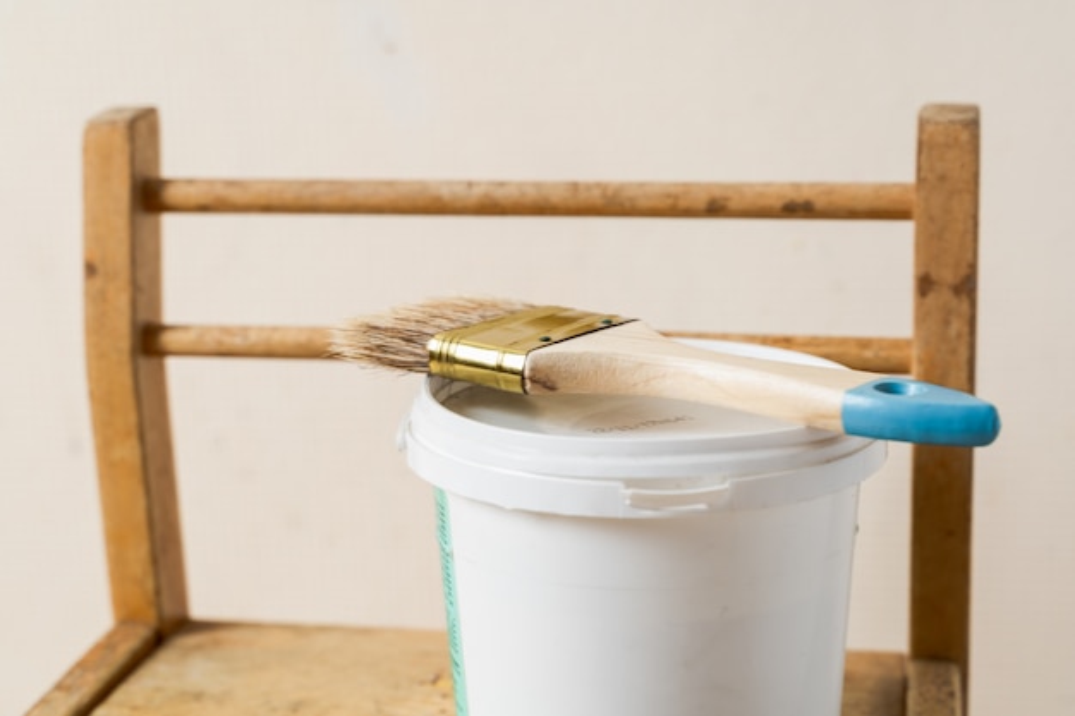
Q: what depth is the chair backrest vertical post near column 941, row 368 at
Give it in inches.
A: approximately 34.0 inches
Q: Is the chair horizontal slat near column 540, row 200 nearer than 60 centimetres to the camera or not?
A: nope
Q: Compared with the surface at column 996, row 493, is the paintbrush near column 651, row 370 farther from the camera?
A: nope
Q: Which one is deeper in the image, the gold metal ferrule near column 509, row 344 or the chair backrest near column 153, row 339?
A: the chair backrest
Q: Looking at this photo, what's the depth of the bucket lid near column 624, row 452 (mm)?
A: approximately 700 millimetres
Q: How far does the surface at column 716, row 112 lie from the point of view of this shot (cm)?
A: approximately 111.1 centimetres
